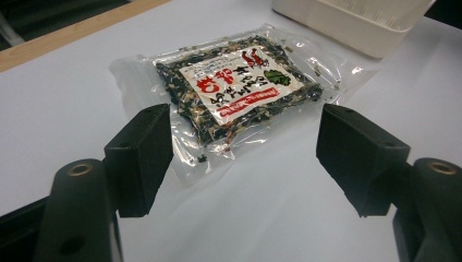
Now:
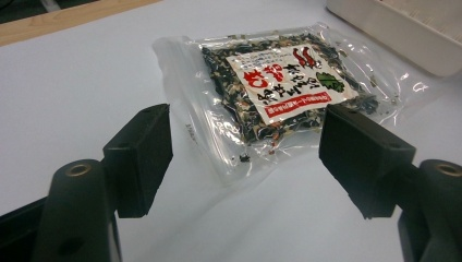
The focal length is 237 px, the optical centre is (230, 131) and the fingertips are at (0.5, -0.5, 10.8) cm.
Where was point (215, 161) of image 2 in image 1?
[175, 165]
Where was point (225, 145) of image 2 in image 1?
[183, 150]
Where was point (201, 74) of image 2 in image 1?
[156, 88]
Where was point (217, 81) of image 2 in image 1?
[172, 92]
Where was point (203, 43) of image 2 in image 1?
[156, 58]
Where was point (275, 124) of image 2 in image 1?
[228, 124]
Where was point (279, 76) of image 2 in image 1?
[229, 79]
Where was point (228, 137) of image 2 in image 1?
[185, 141]
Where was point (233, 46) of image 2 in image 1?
[185, 57]
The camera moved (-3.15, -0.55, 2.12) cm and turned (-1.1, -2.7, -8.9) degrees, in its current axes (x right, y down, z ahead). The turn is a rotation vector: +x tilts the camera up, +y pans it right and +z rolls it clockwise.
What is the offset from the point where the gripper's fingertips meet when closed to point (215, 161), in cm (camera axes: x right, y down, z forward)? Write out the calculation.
Match in image 1: (175, 165)
Lens distortion: small
Without the rotation = (175, 165) rotated by (1.1, 2.7, 8.9) degrees = (183, 152)
Parallax in x = 183 - 215 = -32 px
Pixels from centre = 183 - 230 = -47 px
Depth = (focal length * move right - pixels from centre * move ahead) / parallax = (237 * (-3.15) - (-47) * 2.12) / (-32) = (-746.55 - (-99.64)) / (-32) = -646.91 / (-32) = 20.2 cm
Right of the camera = (x - centre x) * depth / focal length = (215 - 230) * 20.2 / 237 = -1.3 cm
Down from the camera = (y - centre y) * depth / focal length = (161 - 131) * 20.2 / 237 = 2.6 cm
Offset = (right, down, depth) - fingertips = (-1.3, 2.6, 20.2) - (0.5, -0.5, 10.8) = (-1.8, 3.1, 9.4) cm
If I closed now, would that point be between the fingertips? no
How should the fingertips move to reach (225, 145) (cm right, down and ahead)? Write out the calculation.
Match in image 1: (183, 150)
Lens distortion: small
Without the rotation = (183, 150) rotated by (1.1, 2.7, 8.9) degrees = (193, 139)
Parallax in x = 193 - 225 = -32 px
Pixels from centre = 193 - 230 = -37 px
Depth = (focal length * move right - pixels from centre * move ahead) / parallax = (237 * (-3.15) - (-37) * 2.12) / (-32) = (-746.55 - (-78.44)) / (-32) = -668.11 / (-32) = 20.9 cm
Right of the camera = (x - centre x) * depth / focal length = (225 - 230) * 20.9 / 237 = -0.4 cm
Down from the camera = (y - centre y) * depth / focal length = (145 - 131) * 20.9 / 237 = 1.2 cm
Offset = (right, down, depth) - fingertips = (-0.4, 1.2, 20.9) - (0.5, -0.5, 10.8) = (-0.9, 1.7, 10.1) cm
If I closed now, would that point be between the fingertips? no
